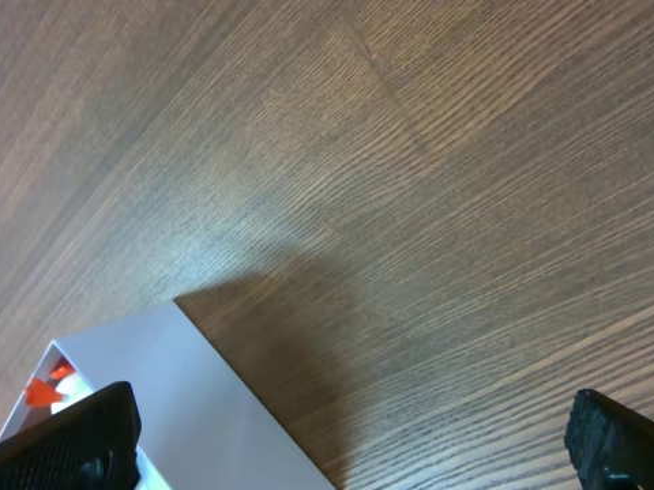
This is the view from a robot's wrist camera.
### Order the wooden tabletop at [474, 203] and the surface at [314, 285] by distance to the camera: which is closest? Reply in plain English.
The wooden tabletop at [474, 203], by the look of it.

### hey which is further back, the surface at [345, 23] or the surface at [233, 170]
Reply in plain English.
The surface at [233, 170], I'd say.

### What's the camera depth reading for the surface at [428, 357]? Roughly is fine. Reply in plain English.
It's 26 cm away.

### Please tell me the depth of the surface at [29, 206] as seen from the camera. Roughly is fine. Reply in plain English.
The camera is 41 cm from the surface at [29, 206].

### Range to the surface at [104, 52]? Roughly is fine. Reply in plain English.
34 cm or so.

